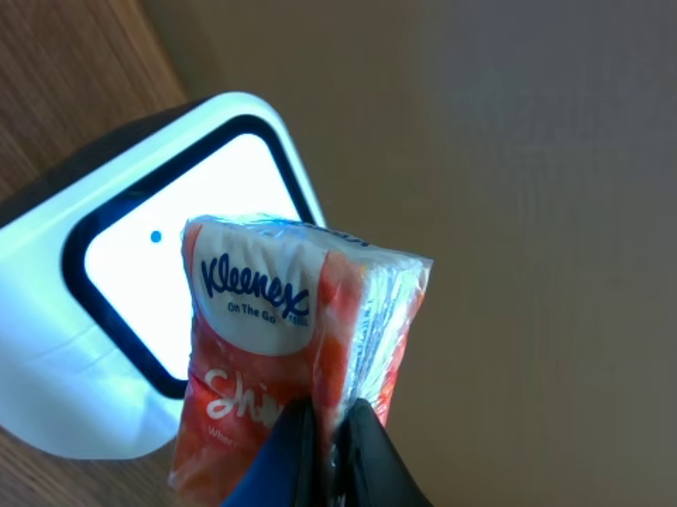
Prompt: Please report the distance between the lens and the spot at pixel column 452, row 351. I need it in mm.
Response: 321 millimeters

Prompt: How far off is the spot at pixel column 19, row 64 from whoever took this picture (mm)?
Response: 174 millimeters

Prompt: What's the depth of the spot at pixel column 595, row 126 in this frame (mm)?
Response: 196 millimeters

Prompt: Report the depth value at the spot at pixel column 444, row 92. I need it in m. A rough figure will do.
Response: 0.21 meters

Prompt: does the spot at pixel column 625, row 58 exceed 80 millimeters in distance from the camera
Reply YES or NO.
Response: YES

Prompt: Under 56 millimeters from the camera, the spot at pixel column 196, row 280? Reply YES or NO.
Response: NO

